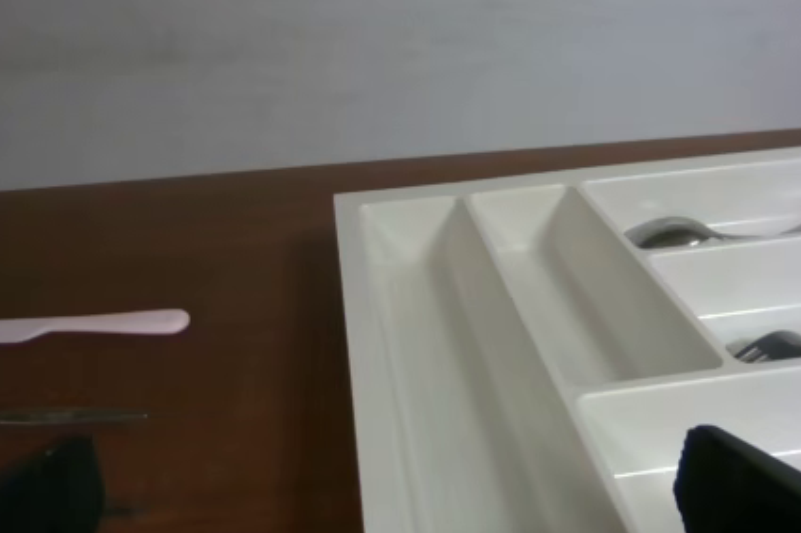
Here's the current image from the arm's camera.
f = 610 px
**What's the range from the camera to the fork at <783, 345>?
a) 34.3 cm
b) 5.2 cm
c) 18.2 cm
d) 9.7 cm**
a

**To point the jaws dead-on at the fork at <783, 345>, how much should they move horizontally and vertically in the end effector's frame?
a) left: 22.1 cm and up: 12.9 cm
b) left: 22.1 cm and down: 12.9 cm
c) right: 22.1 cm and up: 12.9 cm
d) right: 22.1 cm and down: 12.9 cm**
d

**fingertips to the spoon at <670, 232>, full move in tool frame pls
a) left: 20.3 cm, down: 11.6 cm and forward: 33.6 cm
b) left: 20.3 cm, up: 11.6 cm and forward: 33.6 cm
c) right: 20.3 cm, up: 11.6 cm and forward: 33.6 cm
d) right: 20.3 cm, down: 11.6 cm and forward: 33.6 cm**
d

